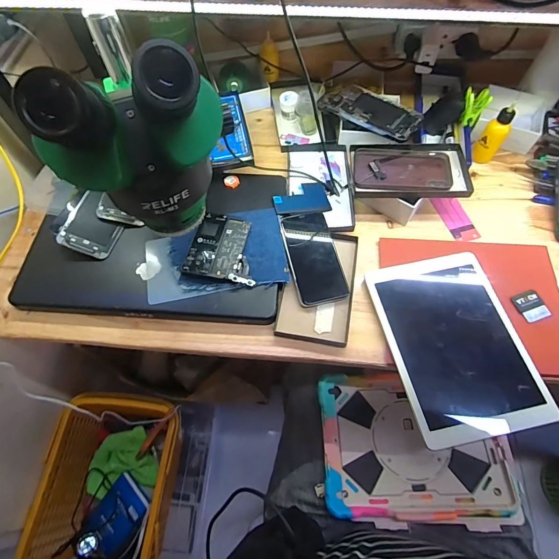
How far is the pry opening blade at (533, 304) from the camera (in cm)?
49.0
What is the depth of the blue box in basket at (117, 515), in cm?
79.4
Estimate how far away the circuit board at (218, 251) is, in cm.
52.1
